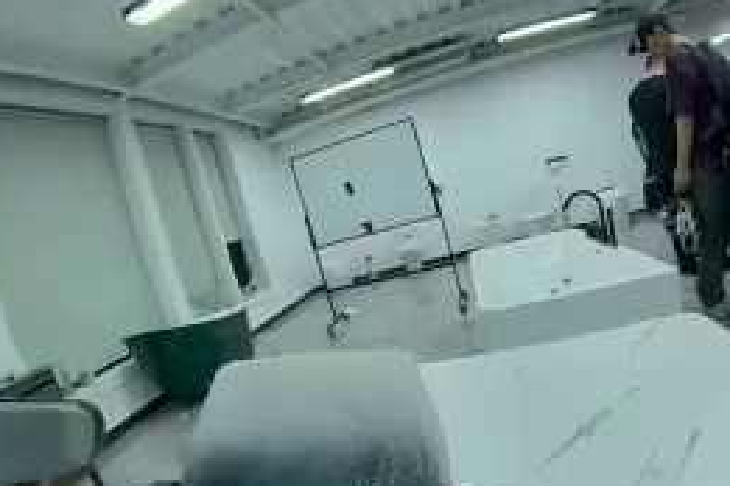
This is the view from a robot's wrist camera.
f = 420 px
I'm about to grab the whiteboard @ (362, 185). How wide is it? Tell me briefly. The whiteboard @ (362, 185) is roughly 1.16 metres across.
